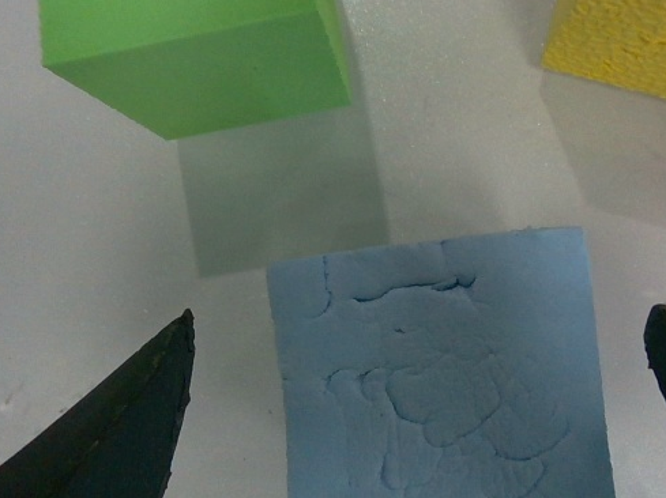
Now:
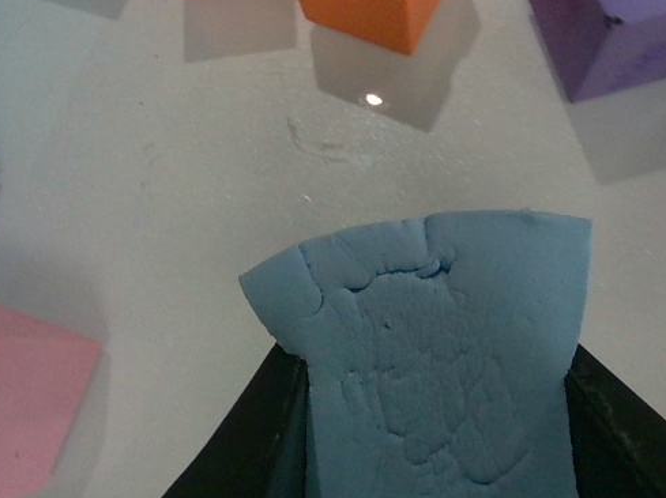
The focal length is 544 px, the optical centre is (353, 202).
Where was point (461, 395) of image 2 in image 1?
moved
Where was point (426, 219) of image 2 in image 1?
moved
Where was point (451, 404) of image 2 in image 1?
moved
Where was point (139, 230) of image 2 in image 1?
out of view
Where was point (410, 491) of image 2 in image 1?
moved
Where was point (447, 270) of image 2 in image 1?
moved
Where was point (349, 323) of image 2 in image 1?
moved
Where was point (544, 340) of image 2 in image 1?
on the gripper
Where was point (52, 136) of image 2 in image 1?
out of view
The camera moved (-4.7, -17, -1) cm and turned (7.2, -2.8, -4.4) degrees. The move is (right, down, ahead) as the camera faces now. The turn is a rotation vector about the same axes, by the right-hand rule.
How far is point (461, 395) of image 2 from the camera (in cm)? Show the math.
Match in image 1: it moved, so can't triangulate
Estimated depth ≈ 8.7 cm
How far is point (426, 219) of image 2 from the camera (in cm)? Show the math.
Match in image 1: it moved, so can't triangulate
Estimated depth ≈ 9.3 cm
